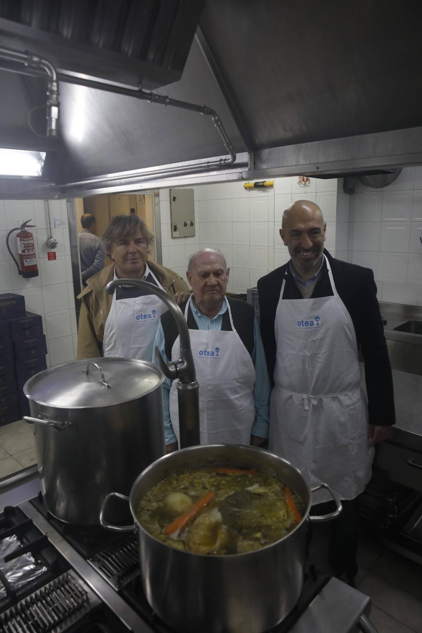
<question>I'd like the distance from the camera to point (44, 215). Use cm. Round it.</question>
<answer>Maybe 510 centimetres.</answer>
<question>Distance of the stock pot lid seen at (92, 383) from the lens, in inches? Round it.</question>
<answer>I'd say 60 inches.</answer>
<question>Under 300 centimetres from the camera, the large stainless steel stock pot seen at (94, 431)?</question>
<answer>Yes.</answer>
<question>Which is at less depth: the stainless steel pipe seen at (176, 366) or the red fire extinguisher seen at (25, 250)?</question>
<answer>Looks like the stainless steel pipe.</answer>
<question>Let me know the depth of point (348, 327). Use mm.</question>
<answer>Roughly 2461 millimetres.</answer>
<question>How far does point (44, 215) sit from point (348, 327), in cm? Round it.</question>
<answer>Just about 353 centimetres.</answer>
